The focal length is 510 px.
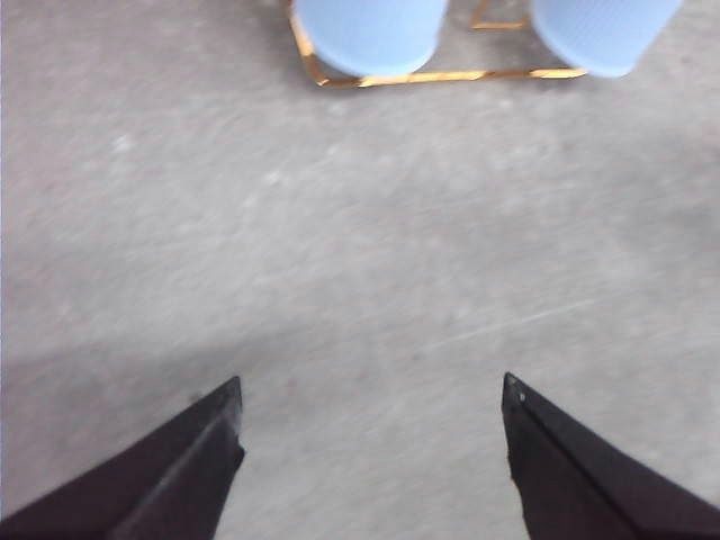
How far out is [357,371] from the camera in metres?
0.26

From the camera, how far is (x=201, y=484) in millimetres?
99

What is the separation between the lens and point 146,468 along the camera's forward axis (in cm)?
8.5

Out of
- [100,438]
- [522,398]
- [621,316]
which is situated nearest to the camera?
[522,398]

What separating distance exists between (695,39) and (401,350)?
0.45m

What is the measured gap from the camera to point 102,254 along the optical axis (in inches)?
9.70

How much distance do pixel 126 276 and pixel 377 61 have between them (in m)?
0.17

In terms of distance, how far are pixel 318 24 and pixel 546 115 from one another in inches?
7.45

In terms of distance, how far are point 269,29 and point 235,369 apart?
0.719ft

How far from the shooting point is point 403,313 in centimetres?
28.3

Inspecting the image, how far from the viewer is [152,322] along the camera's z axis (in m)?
0.24

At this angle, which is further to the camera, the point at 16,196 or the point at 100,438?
the point at 16,196

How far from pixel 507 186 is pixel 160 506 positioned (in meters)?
0.30

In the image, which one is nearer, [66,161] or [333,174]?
[66,161]

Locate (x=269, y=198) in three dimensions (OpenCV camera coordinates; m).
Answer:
(-0.059, -0.040, 0.285)

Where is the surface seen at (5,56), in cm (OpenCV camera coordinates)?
(-19.5, -11.2, 26.9)

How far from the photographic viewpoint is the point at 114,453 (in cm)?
21.7

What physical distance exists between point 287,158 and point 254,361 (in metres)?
0.12

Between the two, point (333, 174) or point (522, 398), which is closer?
point (522, 398)

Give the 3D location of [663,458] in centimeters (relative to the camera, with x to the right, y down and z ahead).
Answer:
(16.8, 11.0, 29.8)

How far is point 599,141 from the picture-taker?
386mm

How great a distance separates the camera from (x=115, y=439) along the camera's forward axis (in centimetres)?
21.9

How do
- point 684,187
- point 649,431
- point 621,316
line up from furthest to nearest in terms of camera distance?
point 684,187
point 621,316
point 649,431
